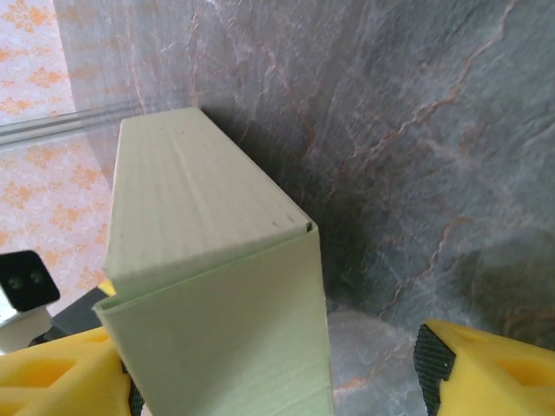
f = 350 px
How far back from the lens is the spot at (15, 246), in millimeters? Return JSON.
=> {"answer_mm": 658}
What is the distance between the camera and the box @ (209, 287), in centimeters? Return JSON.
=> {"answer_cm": 7}
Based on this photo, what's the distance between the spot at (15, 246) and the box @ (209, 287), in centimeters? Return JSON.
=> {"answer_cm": 76}
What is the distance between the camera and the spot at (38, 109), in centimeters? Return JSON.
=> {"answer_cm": 68}
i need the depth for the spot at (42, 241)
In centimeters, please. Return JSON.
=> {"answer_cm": 68}
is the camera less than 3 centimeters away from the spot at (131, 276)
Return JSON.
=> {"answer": false}
